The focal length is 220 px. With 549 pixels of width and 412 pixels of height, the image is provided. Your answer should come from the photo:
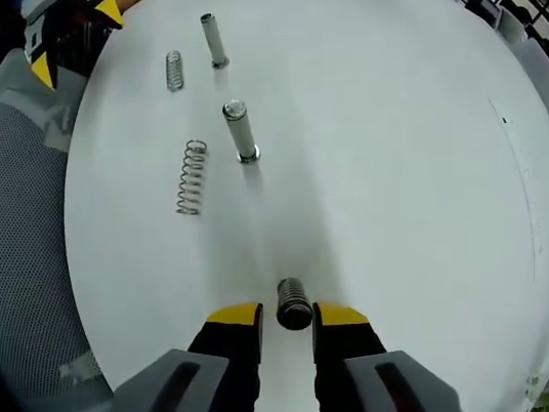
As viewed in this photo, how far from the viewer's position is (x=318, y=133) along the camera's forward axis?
15.5cm

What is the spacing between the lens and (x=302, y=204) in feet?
0.475

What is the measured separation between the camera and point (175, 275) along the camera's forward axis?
136mm

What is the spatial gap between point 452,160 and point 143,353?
0.321 meters

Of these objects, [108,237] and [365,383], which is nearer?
[365,383]

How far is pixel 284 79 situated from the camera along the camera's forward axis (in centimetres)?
16.7

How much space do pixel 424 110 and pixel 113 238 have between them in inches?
12.08

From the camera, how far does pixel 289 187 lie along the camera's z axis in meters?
0.147

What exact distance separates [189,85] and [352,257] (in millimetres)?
199

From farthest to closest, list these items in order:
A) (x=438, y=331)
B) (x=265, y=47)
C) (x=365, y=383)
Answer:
(x=265, y=47)
(x=438, y=331)
(x=365, y=383)

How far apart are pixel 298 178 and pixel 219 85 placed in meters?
0.111

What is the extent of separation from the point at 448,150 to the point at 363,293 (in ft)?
0.512

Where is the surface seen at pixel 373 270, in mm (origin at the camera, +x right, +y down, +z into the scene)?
(68, 44, 135)

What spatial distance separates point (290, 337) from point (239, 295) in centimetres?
4.5

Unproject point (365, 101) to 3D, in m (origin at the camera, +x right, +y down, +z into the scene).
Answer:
(0.078, -0.091, 0.162)

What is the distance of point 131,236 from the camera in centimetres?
14.2

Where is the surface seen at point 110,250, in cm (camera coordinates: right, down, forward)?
(-13.7, 3.6, 14.0)

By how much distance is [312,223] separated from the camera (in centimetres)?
14.2

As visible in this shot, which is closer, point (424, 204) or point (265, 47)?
point (424, 204)

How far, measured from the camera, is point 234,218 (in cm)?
14.4

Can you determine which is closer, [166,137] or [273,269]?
[273,269]

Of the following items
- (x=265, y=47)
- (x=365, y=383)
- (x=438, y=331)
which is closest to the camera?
(x=365, y=383)

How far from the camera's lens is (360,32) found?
18.5 cm
